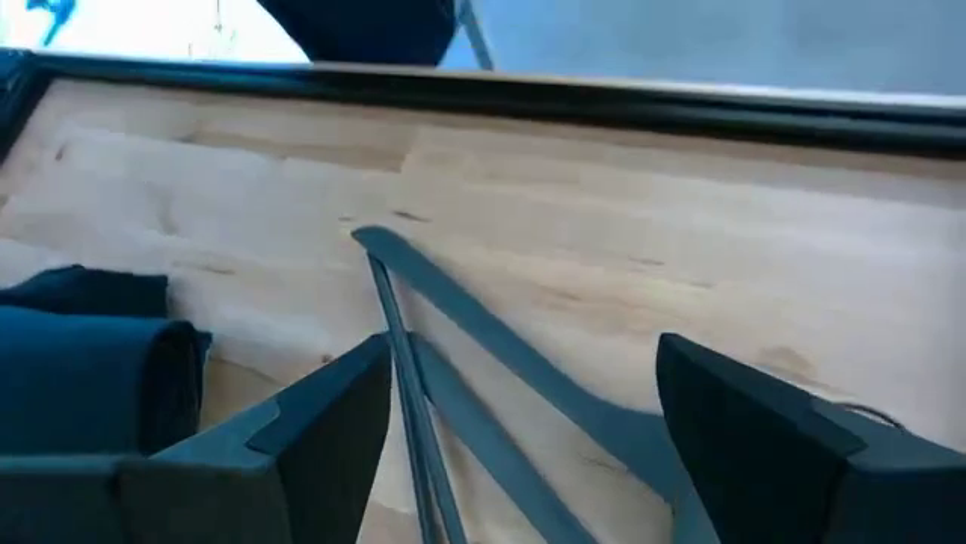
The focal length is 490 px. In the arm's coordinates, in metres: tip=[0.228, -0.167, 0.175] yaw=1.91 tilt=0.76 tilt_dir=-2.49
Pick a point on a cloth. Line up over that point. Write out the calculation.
Cloth: at (101, 361)
Where the gripper would land: (595, 417)
Offset right in the picture: about -0.266 m
Offset up in the picture: about 0.026 m
Picture right, in the arm's axes = (cos(yaw), sin(yaw)) = (cos(1.91), sin(1.91)) = (-0.333, 0.943)
Picture up, in the arm's axes = (-sin(yaw), cos(yaw)) = (-0.943, -0.333)
Move = offset right * picture right + offset up * picture up = -0.266 * (-0.333, 0.943) + 0.026 * (-0.943, -0.333) = (0.064, -0.259) m
New position = tip + move = (0.228, -0.167) + (0.064, -0.259) = (0.292, -0.426) m
Distance to move = sqrt(0.064^2 + (-0.259)^2) = 0.267 m
Lined up already (within 0.02 m)? 0.267 >= 0.02, so no
